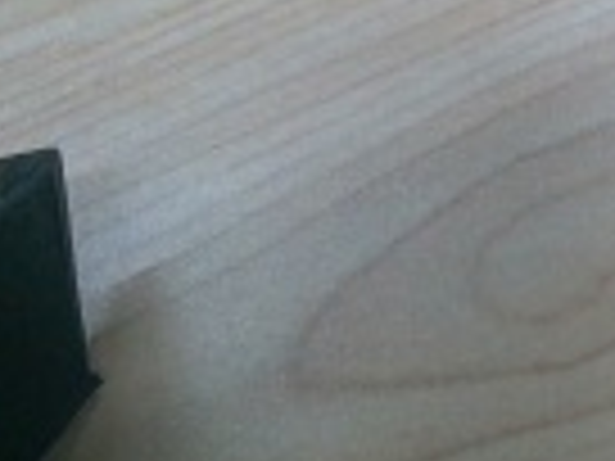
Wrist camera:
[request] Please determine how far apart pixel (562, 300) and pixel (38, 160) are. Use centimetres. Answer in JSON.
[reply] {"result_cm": 5.1}
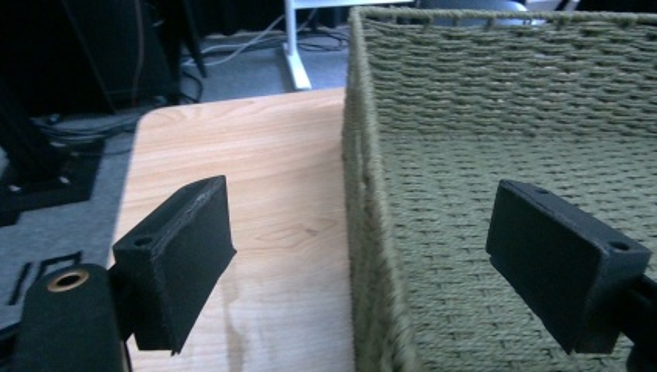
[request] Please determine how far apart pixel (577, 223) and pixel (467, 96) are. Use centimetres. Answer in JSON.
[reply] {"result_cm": 24.8}
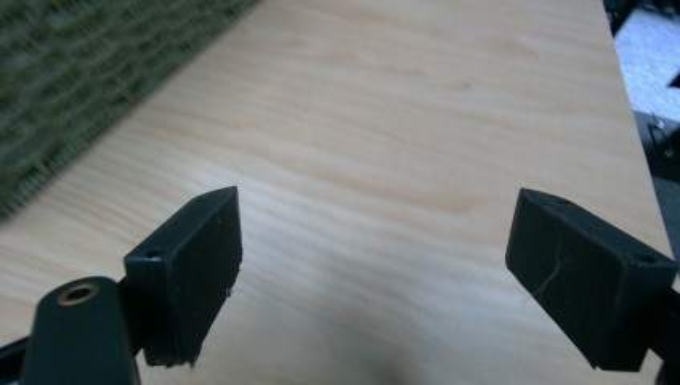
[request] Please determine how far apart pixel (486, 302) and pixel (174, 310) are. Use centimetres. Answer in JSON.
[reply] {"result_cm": 12.6}
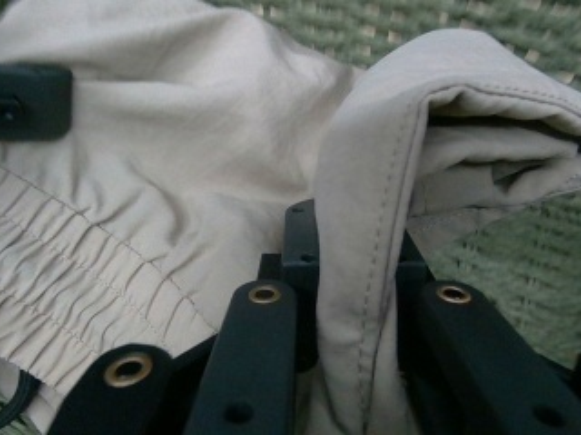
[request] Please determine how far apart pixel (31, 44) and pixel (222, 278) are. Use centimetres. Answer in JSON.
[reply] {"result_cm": 10.4}
